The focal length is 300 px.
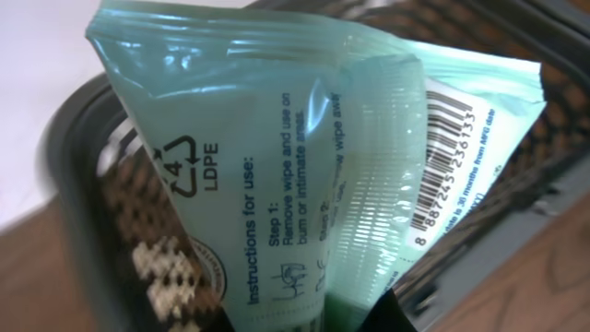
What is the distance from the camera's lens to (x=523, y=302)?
0.402 m

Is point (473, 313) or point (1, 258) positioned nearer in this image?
point (473, 313)

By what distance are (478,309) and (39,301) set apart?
652 mm

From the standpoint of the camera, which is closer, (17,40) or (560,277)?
(17,40)

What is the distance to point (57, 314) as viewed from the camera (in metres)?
0.451

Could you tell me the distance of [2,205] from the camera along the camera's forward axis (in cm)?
46.4

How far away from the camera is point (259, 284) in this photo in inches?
2.53

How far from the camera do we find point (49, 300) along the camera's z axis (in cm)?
46.1

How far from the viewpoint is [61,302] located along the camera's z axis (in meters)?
0.458

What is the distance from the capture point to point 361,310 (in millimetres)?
64

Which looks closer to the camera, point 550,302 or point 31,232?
point 550,302

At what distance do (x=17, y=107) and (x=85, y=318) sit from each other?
1.027 feet

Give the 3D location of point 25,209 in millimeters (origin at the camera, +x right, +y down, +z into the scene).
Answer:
(-454, 72, 494)

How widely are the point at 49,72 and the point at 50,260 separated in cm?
31.3

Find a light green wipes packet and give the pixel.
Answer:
(276,166)

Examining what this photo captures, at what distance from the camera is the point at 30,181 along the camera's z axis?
18.18 inches

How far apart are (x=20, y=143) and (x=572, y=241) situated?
79.5cm

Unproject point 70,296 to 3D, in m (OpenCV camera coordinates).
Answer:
(-0.353, 0.202, 0.460)
